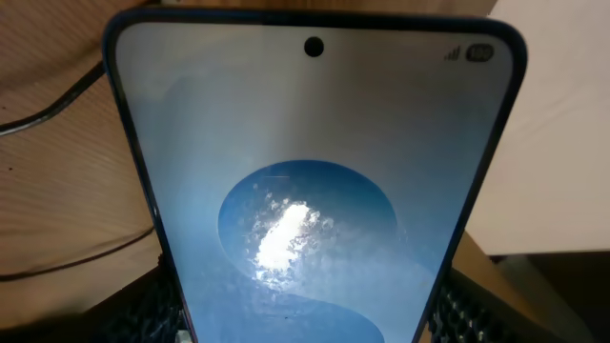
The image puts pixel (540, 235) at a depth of 61.7 cm.
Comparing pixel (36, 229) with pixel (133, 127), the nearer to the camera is pixel (133, 127).
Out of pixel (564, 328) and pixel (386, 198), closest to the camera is pixel (386, 198).
